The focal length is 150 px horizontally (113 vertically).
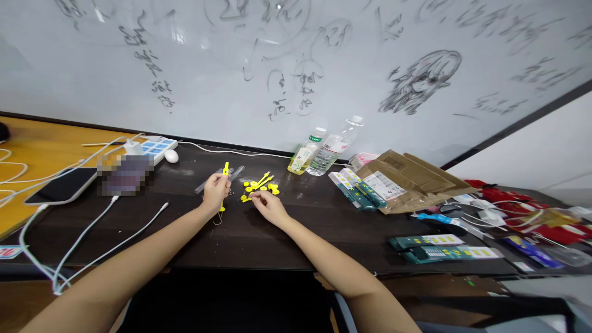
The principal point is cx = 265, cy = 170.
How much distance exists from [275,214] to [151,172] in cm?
41.0

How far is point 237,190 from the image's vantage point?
48.0cm

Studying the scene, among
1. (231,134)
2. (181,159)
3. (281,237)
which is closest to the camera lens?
(281,237)

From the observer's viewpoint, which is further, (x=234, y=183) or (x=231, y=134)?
(x=231, y=134)

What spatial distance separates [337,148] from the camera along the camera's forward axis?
1.692 ft

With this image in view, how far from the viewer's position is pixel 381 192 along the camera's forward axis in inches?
21.56

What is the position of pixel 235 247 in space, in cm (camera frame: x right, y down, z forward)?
(-6.8, 22.8, 33.7)

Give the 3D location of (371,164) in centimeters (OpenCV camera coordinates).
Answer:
(40.7, -2.7, 58.0)

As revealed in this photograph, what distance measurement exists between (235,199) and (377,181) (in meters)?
0.519

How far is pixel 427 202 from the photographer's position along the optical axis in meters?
0.470

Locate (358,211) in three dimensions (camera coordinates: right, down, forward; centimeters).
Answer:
(31.4, 18.5, 51.1)

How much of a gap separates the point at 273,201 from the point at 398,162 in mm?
466

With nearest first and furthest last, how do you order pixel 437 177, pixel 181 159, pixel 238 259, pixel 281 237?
pixel 238 259
pixel 281 237
pixel 437 177
pixel 181 159

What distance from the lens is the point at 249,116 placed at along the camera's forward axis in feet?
1.905

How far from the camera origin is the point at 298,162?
22.64 inches

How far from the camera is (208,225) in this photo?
37.1cm

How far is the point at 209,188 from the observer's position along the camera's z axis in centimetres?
35.9

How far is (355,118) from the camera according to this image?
1.527ft

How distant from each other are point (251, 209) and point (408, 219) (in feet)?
1.847

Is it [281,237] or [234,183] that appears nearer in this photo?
[281,237]

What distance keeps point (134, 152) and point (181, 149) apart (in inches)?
6.52

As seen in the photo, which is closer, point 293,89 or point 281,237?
point 281,237

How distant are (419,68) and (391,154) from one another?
1.112ft
